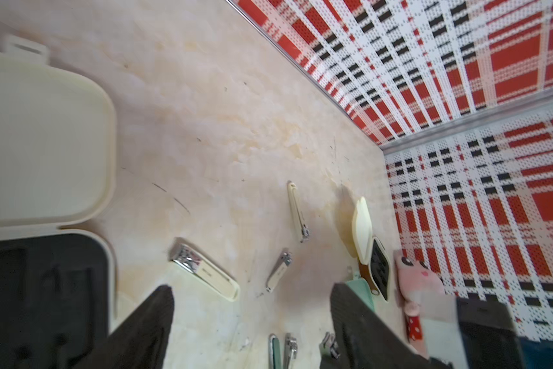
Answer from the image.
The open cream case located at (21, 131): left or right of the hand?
left
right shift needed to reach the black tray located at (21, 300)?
No.
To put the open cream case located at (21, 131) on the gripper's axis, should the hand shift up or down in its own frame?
up
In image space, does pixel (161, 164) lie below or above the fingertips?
Above.
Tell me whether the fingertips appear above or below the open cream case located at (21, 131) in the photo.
Below.
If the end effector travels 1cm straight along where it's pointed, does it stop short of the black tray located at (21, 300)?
Yes.
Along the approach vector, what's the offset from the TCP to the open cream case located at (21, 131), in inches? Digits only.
3.0
